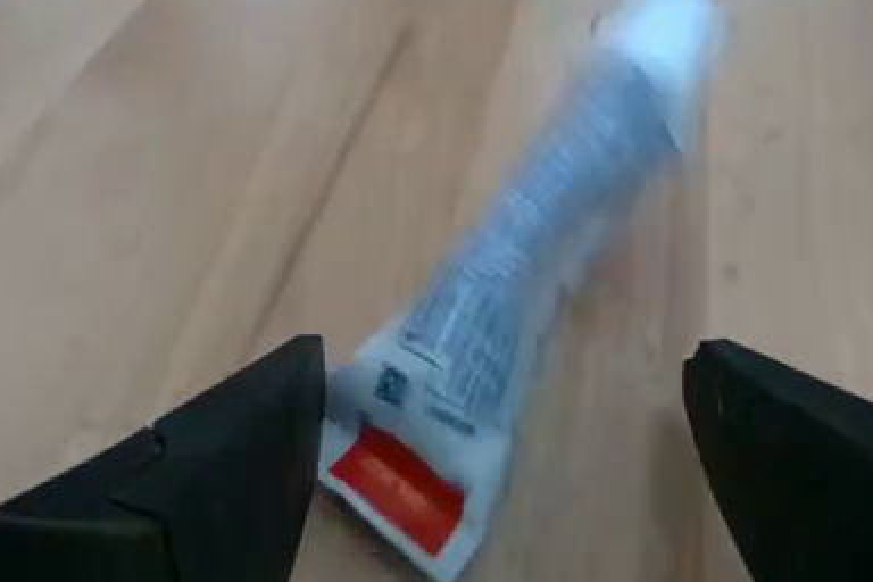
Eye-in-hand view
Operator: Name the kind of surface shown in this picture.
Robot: It is a light-coloured wooden surface with visible grain.
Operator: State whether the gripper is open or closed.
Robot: The gripper is open, with a wide gap between its two black fingers.
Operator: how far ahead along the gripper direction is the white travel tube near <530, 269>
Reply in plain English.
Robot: Approx. 13 mm.
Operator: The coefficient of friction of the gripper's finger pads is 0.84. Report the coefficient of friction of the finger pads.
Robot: 0.84
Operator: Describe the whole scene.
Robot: A white squeeze tube with small dark printing and a red patch at its flat end lies on a pale wooden surface. Two black gripper fingers reach in from the lower left and lower right. The image is somewhat blurry, especially toward the capped end of the tube.
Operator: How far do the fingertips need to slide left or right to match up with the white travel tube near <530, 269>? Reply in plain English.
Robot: Approximately 4 mm to the right.
